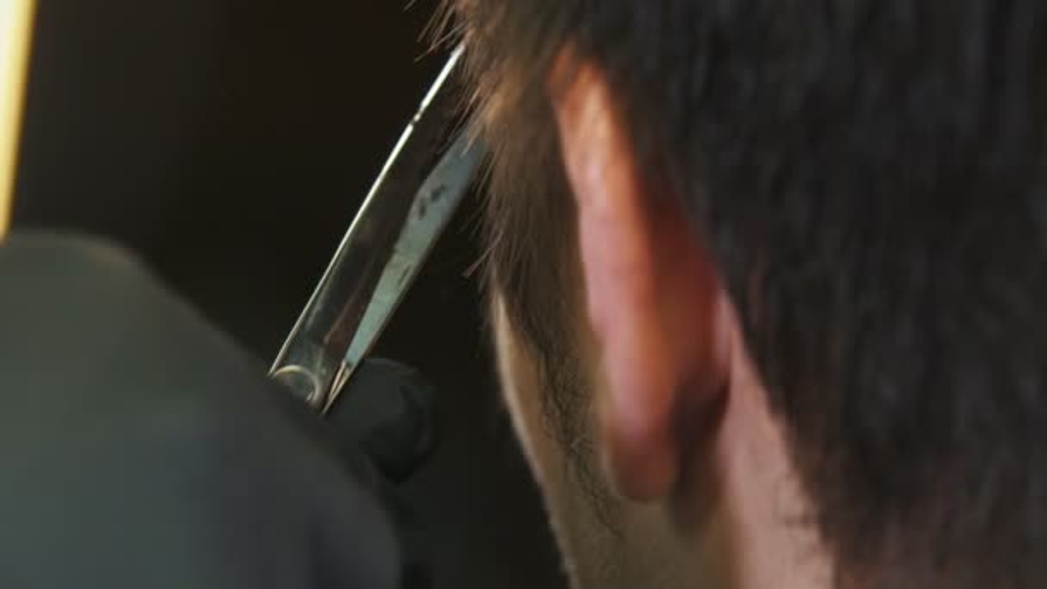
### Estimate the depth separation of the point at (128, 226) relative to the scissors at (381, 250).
In this image, the point at (128, 226) is behind the scissors at (381, 250) by roughly 8.5 centimetres.

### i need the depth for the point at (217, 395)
The distance from the camera to the point at (217, 395) is 18.8 centimetres.

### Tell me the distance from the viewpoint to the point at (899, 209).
The point at (899, 209) appears at a camera distance of 18.9 centimetres.

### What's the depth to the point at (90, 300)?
As far as I can tell, the point at (90, 300) is 19.0 centimetres from the camera.

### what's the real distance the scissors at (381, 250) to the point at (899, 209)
Between the scissors at (381, 250) and the point at (899, 209), the distance is 14.5 centimetres.

